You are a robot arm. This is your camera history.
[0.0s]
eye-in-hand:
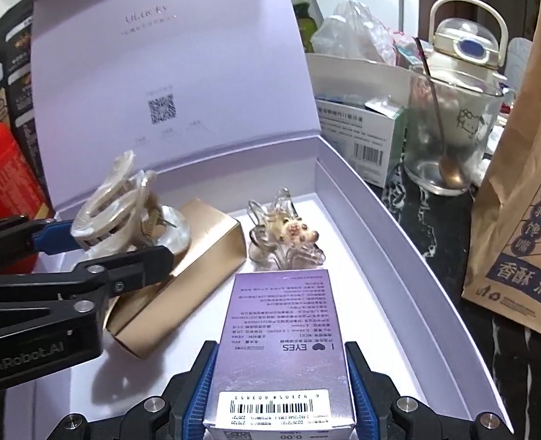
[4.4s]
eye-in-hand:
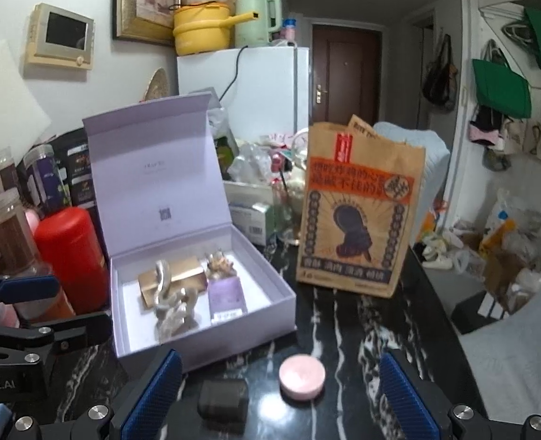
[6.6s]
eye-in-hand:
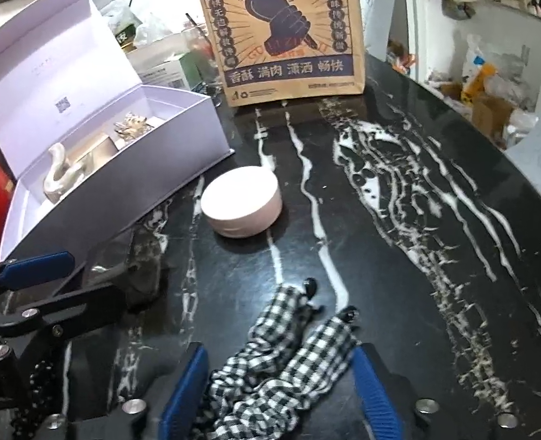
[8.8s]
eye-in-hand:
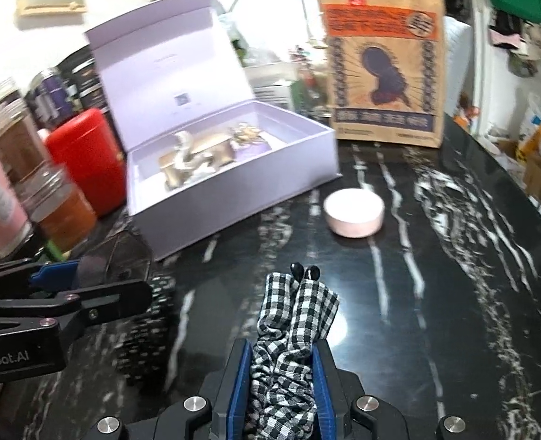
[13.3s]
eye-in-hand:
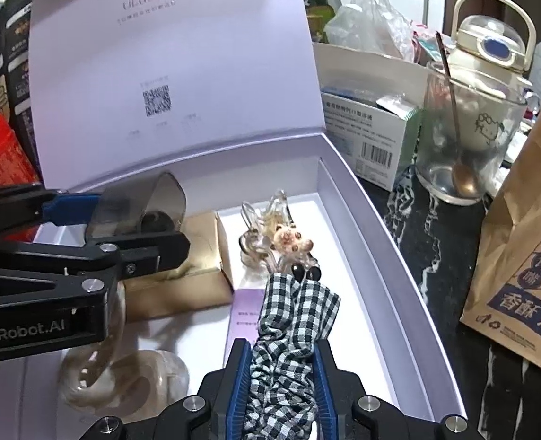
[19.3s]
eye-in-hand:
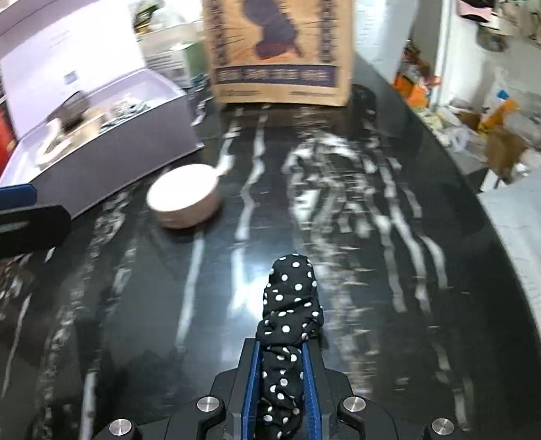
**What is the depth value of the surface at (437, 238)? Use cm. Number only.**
16.6

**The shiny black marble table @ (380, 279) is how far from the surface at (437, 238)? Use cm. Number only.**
5.4

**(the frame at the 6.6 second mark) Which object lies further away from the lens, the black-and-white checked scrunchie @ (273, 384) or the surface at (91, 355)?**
surface at (91, 355)

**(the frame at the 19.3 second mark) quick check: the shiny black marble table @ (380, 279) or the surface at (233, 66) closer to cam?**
shiny black marble table @ (380, 279)

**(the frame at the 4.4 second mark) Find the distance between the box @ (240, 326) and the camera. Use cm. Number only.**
31.2

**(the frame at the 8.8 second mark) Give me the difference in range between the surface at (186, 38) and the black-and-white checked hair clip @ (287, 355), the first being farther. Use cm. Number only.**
31.4

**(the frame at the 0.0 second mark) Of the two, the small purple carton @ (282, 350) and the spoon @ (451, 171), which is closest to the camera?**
small purple carton

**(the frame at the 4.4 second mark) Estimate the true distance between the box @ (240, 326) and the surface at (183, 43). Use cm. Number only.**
106.7

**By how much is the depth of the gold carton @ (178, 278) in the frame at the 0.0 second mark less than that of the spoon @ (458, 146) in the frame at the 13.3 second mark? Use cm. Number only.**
5.2

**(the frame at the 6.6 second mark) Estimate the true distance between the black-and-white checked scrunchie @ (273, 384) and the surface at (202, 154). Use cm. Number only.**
18.9

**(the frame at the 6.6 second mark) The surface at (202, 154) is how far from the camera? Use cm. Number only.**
23.6

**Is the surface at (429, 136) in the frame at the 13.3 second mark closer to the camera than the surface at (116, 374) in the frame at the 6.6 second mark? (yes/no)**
No.

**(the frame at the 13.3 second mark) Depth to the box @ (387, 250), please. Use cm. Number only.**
12.9

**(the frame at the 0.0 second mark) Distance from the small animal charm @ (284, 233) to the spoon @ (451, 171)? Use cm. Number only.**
17.3

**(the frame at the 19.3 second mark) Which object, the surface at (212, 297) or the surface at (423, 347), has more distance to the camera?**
surface at (212, 297)

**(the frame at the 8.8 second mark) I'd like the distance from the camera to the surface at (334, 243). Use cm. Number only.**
24.4

